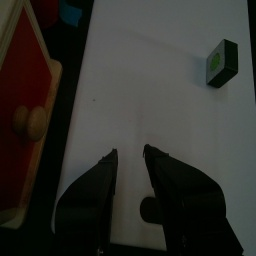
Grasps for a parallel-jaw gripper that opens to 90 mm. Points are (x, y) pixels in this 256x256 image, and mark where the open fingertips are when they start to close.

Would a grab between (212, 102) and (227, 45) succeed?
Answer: Yes

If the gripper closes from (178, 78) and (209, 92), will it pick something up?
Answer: No

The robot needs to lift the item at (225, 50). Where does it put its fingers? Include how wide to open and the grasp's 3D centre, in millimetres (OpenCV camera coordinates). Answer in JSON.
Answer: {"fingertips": [[211, 41], [214, 97]], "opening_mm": 70, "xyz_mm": [125, -69, 224]}

